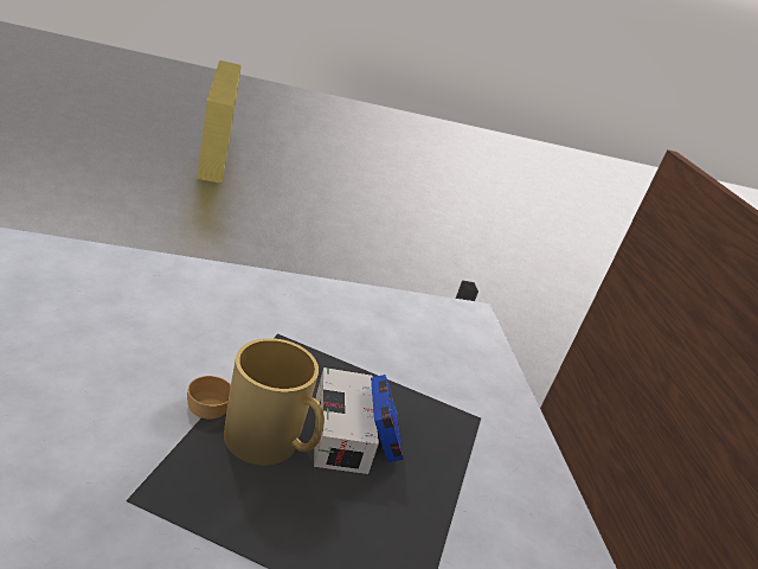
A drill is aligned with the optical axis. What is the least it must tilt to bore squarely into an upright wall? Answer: 29°
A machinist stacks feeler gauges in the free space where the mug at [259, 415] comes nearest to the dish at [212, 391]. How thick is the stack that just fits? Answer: 8 mm
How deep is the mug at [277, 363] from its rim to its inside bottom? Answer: 114 mm
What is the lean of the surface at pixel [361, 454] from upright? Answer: 0°
